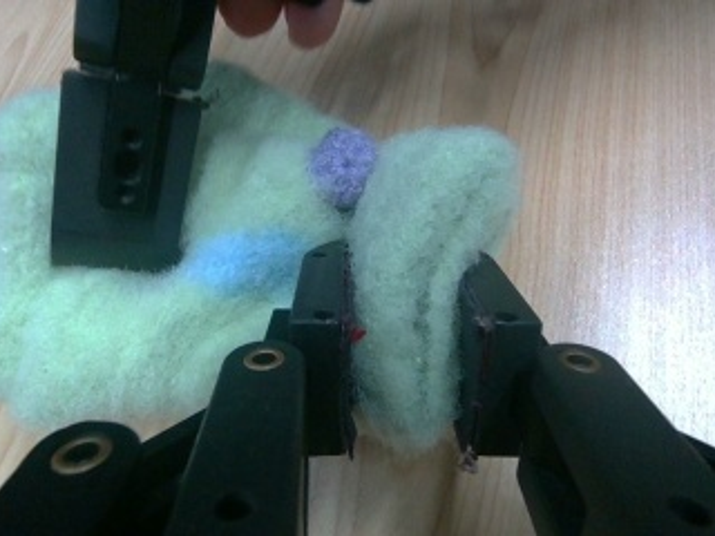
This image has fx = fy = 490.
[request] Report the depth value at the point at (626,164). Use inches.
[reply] 5.2 inches.
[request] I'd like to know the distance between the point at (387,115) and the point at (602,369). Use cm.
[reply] 11.4 centimetres.
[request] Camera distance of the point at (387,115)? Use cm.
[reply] 15.9 centimetres.
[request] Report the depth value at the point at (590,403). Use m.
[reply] 0.062 metres.
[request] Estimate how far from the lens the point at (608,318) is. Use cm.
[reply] 11.6 centimetres.
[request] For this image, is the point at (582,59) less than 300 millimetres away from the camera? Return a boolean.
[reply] True
